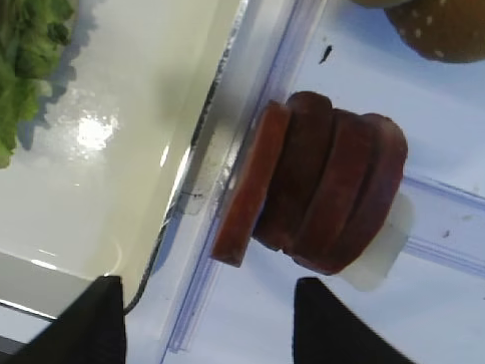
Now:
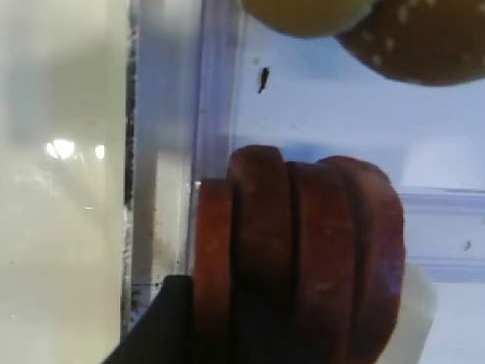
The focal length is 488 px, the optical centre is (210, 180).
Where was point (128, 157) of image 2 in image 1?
[218, 72]
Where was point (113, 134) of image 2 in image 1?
[203, 63]
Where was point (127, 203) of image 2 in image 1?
[205, 108]
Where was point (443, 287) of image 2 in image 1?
[418, 265]
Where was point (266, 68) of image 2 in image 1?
[330, 46]
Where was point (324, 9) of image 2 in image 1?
out of view
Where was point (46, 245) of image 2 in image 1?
[125, 135]
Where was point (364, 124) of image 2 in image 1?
[391, 111]
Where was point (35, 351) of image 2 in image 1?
[86, 220]
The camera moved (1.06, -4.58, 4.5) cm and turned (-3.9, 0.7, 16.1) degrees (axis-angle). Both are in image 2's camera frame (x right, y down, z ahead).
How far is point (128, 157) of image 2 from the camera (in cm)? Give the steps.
Same point in image 1: (218, 72)
Lens distortion: small
Without the rotation = (218, 72) rotated by (3.9, -0.7, -16.1) degrees = (177, 40)
Parallax in y = 40 - 157 = -117 px
Pixels from centre = 40 - 180 = -140 px
Depth = (focal length × move down - pixels from centre × move ahead) / parallax = (488 × (-4.58) - (-140) × 4.5) / (-117) = (-2235.04 - (-630)) / (-117) = -1605.04 / (-117) = 13.7 cm
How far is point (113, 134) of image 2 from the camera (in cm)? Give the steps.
Same point in image 1: (203, 63)
Lens distortion: small
Without the rotation = (203, 63) rotated by (3.9, -0.7, -16.1) degrees = (159, 35)
Parallax in y = 35 - 134 = -99 px
Pixels from centre = 35 - 180 = -145 px
Depth = (focal length × move down - pixels from centre × move ahead) / parallax = (488 × (-4.58) - (-145) × 4.5) / (-99) = (-2235.04 - (-652.5)) / (-99) = -1582.54 / (-99) = 16.0 cm
